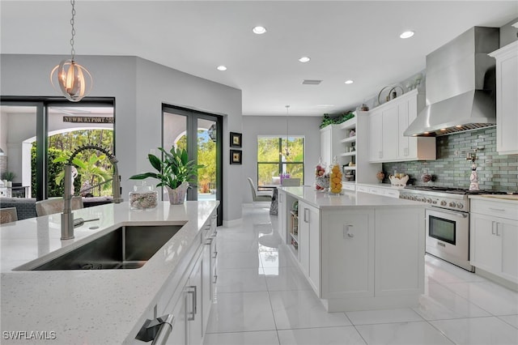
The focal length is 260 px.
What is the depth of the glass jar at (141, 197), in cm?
190.5
